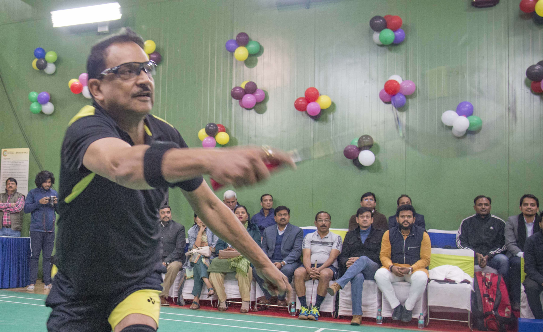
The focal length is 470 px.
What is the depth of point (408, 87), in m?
8.58
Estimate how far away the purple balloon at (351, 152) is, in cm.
872.7
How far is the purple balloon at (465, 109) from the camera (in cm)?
824.2
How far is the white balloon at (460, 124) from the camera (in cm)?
811.7
